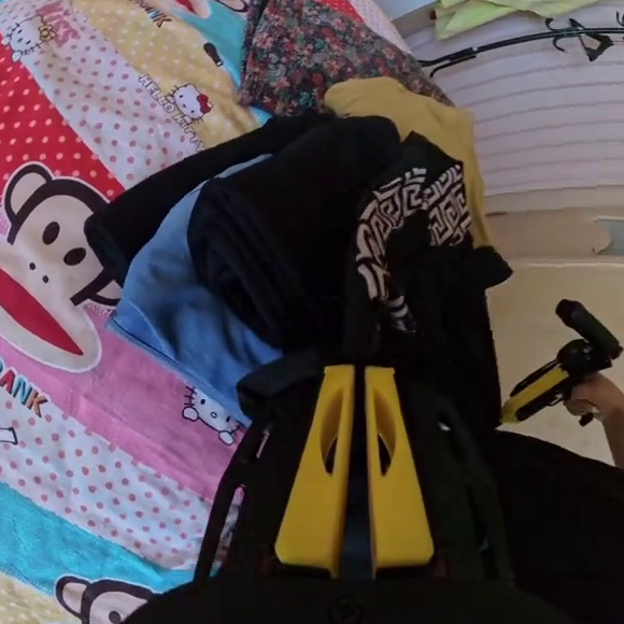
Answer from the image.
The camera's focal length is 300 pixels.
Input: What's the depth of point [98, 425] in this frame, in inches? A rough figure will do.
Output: 10
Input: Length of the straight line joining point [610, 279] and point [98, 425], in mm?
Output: 1756
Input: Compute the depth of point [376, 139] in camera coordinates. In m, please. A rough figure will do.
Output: 0.29
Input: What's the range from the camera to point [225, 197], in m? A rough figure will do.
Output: 0.20
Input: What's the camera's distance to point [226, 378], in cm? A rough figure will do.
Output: 27
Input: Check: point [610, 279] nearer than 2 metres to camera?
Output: yes
